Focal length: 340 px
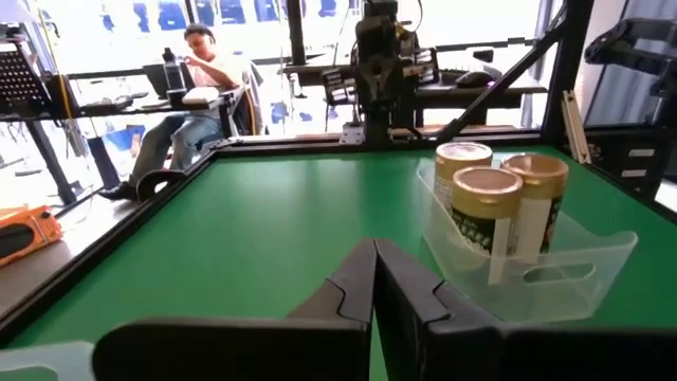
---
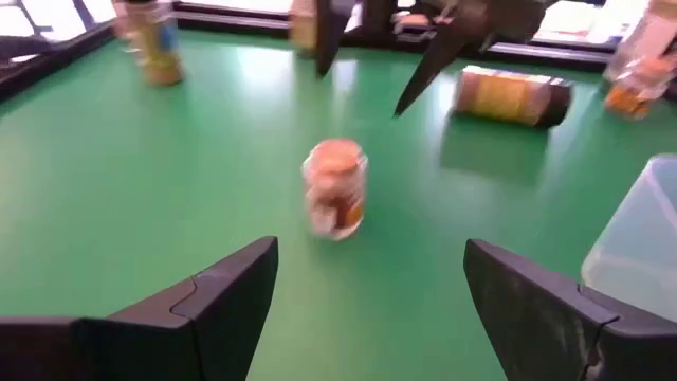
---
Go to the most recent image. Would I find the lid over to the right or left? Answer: Right
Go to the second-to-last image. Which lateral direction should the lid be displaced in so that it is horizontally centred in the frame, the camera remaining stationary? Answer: Left
